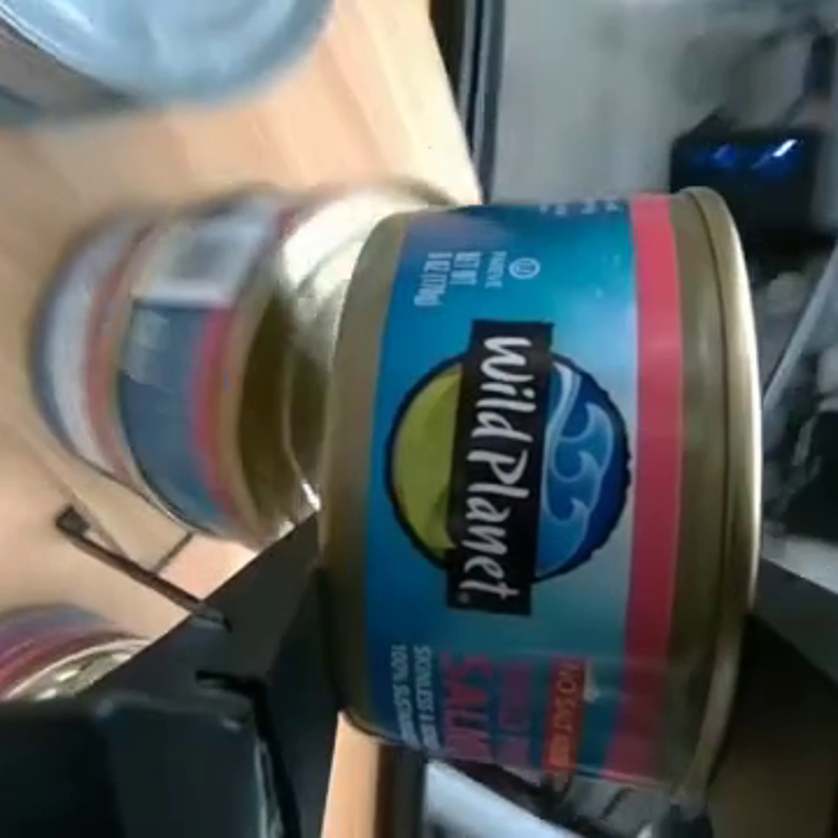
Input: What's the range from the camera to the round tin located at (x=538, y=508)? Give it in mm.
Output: 80 mm
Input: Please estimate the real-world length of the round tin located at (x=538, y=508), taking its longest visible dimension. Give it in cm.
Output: 7.0 cm
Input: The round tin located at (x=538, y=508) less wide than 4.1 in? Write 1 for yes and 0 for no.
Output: 1
